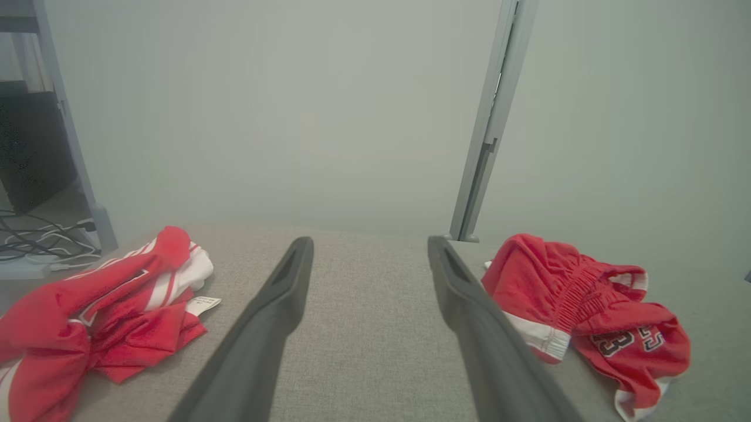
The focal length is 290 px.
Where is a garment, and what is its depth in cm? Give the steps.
Location: (102, 321)
Opposite edges: (67, 278), (128, 376)
Apparent span = sqrt((128 - 67)**2 + (376 - 278)**2) = 115 px
Real span ~ 8.4 cm
Depth = focal length * real span / apparent span = 290 * 8.4 / 115 = 21.2 cm
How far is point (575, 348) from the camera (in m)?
0.26
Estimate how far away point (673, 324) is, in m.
0.25
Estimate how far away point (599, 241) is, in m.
0.77
